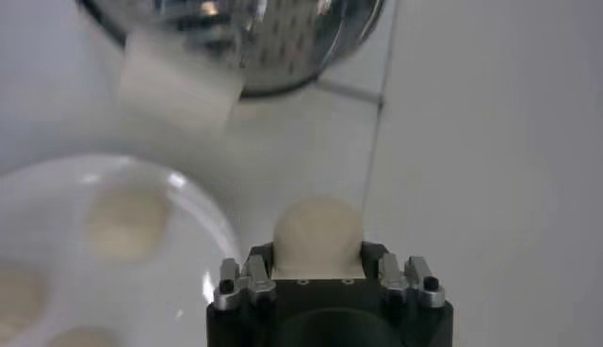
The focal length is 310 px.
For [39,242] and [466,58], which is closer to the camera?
[39,242]

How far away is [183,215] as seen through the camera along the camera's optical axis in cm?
39.2

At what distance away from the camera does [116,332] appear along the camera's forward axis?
14.03 inches

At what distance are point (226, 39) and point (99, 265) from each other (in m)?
0.289

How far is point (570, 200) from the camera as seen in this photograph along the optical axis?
76.8 centimetres

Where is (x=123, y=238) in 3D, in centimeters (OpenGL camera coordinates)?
(-21.3, -6.9, -36.4)

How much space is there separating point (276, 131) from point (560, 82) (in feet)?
2.682

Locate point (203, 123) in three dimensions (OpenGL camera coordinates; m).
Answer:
(-0.079, 0.044, -0.241)

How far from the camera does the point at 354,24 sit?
0.300 meters

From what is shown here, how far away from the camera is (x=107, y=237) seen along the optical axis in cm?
35.7

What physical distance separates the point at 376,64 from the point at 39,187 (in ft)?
1.759

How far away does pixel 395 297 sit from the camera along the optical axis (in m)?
0.148

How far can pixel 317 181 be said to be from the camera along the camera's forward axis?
500 millimetres

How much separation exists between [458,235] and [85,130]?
625 millimetres

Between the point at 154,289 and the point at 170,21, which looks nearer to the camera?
the point at 170,21

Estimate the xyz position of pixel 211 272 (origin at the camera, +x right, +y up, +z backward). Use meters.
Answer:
(-0.121, -0.123, -0.406)

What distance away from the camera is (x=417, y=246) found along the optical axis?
1.821 feet

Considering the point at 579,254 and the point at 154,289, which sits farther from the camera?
the point at 579,254

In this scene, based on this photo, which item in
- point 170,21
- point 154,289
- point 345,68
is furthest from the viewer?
point 345,68

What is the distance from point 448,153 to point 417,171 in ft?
0.307

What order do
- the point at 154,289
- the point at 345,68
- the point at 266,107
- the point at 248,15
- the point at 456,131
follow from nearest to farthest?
the point at 248,15 → the point at 154,289 → the point at 266,107 → the point at 345,68 → the point at 456,131

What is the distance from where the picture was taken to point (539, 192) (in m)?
0.740

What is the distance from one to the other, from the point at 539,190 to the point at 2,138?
981mm
